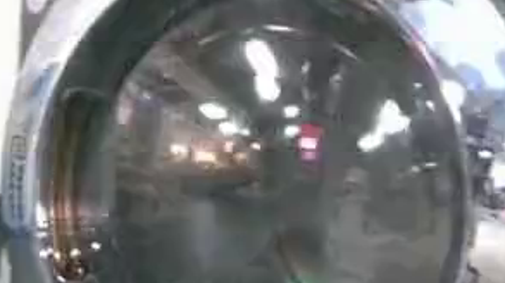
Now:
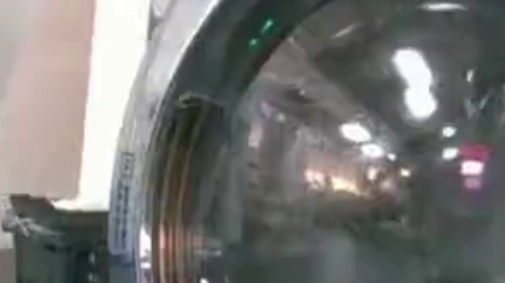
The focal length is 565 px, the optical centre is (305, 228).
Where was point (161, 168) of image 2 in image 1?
[51, 149]
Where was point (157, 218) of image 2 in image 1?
[50, 192]
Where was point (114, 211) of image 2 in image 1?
[7, 187]
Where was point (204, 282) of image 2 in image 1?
[95, 245]
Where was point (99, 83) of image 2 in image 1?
out of view
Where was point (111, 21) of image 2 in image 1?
out of view
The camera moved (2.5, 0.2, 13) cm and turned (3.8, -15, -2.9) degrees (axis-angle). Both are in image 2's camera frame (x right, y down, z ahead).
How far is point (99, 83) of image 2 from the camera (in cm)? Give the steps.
Same point in image 1: out of view, so can't triangulate
Depth ≈ 210.1 cm
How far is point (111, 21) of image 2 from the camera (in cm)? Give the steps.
Same point in image 1: out of view, so can't triangulate
Depth ≈ 202.5 cm
